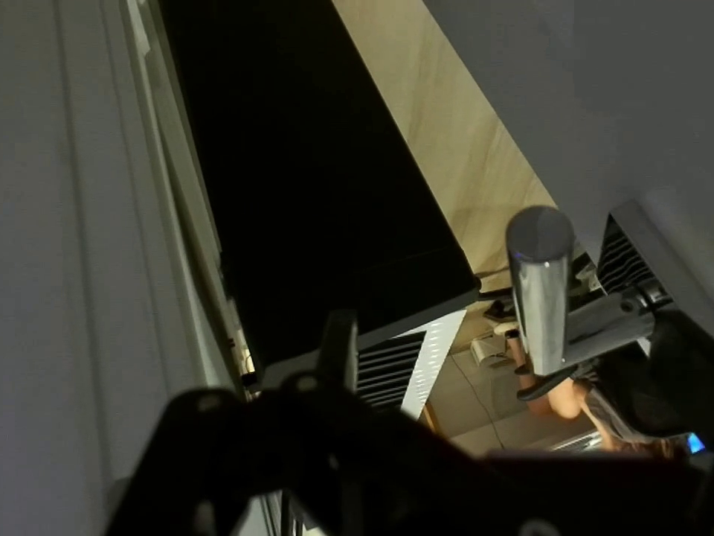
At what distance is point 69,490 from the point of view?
0.841 ft

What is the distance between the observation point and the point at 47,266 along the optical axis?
1.041 ft

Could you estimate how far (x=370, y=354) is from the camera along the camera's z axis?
2.284 feet

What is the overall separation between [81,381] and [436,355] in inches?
22.67

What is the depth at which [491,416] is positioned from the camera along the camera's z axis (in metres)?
2.798

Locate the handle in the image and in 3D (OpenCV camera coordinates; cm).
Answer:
(541, 305), at (5.2, 1.1, 15.0)

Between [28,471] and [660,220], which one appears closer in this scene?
[660,220]

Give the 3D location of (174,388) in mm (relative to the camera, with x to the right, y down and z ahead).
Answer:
(-91, 61, 281)

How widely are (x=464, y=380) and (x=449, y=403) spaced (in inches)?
5.84

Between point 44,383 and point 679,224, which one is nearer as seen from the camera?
point 679,224

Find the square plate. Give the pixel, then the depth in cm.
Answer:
(663,268), 19.5 cm

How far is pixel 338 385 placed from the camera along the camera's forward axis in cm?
11.7

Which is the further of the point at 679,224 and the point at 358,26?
the point at 358,26

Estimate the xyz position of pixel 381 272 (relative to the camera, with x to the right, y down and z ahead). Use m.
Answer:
(0.030, 0.006, 0.656)

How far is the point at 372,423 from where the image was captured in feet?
0.310

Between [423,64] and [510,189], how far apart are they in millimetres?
651

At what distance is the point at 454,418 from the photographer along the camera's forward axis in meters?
2.792

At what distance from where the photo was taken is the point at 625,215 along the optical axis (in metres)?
0.208

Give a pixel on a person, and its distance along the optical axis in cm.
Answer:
(563, 402), 229.9 cm

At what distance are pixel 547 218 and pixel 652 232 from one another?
0.087m
